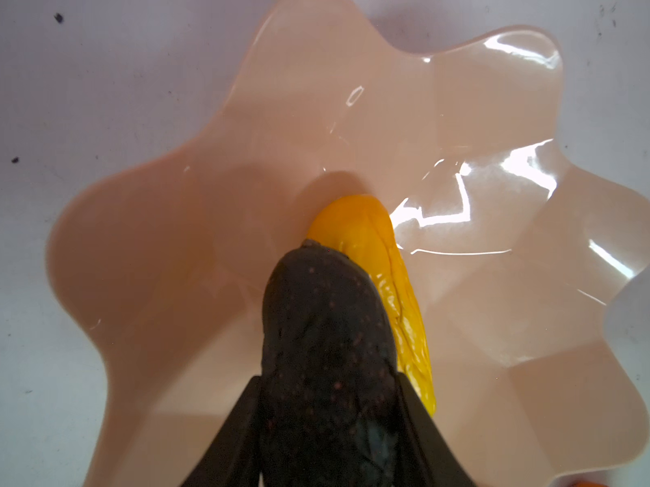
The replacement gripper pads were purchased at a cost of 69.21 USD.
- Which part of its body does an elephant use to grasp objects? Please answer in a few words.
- Its trunk.
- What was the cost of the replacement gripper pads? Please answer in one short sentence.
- The replacement gripper pads cost 69.21 USD.
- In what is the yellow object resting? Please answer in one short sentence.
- The yellow object is resting in a pale pink bowl with a wavy rim.
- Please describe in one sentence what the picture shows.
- The picture shows a dark, elongated object between the fingers of a gripper, above a shiny pale pink bowl with a wavy rim that contains a yellow, elongated object, on a whitish surface.
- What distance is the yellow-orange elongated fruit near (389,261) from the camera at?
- 11.7 cm
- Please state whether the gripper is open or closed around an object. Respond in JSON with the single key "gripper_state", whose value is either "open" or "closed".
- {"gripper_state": "closed"}
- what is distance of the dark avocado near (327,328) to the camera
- 7.7 cm
